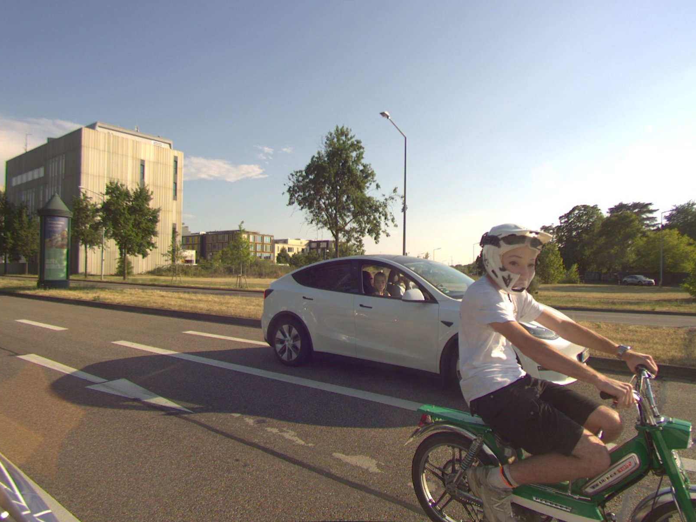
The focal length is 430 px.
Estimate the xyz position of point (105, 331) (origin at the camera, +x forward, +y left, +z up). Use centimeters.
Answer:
(1008, 559, -158)

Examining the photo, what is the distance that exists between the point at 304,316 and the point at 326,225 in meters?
26.1

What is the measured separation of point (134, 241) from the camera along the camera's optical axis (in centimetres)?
4384

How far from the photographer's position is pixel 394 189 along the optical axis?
2892cm

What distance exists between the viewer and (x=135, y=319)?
12.5m

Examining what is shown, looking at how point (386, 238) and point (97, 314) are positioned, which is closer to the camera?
point (97, 314)

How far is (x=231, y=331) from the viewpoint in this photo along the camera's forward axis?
9934 millimetres

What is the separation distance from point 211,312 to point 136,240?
120 feet

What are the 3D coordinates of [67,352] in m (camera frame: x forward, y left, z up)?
(7.63, 4.90, -1.55)

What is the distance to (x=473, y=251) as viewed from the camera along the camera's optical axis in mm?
2231

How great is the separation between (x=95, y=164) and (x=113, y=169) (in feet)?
9.36

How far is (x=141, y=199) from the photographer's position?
46508 millimetres

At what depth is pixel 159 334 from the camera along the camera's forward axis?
31.1ft

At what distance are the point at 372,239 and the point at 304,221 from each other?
5967 millimetres

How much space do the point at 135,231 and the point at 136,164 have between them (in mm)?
33143

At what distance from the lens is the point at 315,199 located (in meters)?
29.6

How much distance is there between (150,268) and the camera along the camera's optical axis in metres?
79.5

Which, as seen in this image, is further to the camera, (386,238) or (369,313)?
(386,238)

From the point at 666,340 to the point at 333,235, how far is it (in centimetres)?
2284

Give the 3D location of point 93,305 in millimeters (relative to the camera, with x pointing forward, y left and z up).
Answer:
(16037, 9347, -1576)

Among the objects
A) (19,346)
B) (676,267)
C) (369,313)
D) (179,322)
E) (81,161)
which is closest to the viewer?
(369,313)

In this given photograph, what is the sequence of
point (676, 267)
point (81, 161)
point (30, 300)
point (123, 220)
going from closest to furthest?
point (30, 300) → point (123, 220) → point (676, 267) → point (81, 161)

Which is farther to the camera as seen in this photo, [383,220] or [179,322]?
[383,220]
